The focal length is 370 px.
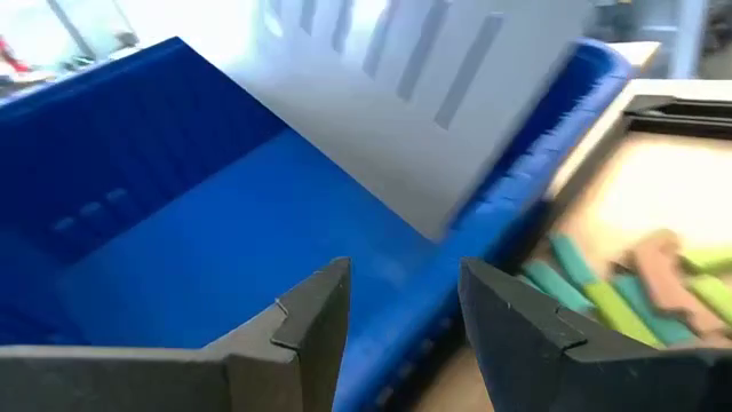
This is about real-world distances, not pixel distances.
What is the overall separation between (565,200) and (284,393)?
518mm

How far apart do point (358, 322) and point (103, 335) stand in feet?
0.884

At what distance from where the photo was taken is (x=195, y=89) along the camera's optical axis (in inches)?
19.39

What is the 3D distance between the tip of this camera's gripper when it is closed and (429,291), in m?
0.114

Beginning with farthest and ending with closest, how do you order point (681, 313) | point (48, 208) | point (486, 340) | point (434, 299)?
point (48, 208)
point (681, 313)
point (434, 299)
point (486, 340)

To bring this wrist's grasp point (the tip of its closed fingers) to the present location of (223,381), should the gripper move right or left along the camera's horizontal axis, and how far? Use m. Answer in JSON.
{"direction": "left", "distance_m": 0.024}

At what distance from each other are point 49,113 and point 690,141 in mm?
802

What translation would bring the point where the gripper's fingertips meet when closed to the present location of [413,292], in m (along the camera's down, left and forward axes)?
(0.030, -0.016, 0.107)

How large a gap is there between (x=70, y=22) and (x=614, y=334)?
3522 millimetres

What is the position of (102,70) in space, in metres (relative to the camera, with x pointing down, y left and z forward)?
(-0.157, 0.301, 0.414)

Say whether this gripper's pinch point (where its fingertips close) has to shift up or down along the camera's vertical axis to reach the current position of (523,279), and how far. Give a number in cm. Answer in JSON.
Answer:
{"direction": "down", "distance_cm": 5.8}

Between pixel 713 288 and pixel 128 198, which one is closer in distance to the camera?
pixel 713 288

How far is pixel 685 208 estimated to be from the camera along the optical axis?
0.427 meters

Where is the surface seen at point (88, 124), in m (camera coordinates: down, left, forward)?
(-0.097, 0.322, 0.421)

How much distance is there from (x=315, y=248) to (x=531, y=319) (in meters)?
0.399

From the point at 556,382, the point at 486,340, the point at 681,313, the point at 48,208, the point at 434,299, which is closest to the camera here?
the point at 556,382

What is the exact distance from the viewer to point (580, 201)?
48.5 centimetres

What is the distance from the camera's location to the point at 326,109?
306mm

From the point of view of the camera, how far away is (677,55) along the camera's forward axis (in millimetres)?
1705

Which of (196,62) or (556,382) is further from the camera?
(196,62)

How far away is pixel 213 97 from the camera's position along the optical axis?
0.515m

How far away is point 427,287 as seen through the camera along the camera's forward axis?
0.218 metres

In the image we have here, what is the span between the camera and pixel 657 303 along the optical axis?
1.066ft

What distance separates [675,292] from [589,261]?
0.086 m

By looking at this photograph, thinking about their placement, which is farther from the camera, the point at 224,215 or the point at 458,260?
the point at 224,215

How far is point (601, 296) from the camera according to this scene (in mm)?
356

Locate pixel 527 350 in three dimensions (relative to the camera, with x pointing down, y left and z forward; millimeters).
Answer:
(26, -29, 67)
